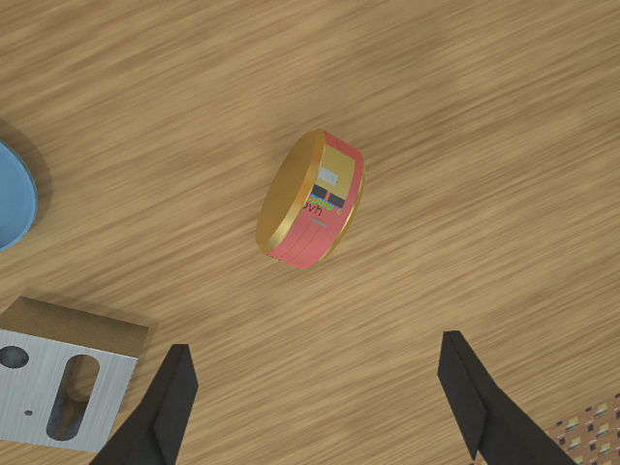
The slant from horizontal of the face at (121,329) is 90 deg.
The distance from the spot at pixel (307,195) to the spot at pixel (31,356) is 21.6 cm.
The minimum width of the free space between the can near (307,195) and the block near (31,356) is 11.9 cm.
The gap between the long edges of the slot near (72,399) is 2.1 cm.
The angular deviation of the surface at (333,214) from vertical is 80 deg.
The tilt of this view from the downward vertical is 24 deg.
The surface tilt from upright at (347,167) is 42 deg.
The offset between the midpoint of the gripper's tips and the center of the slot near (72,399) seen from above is 19.4 cm.
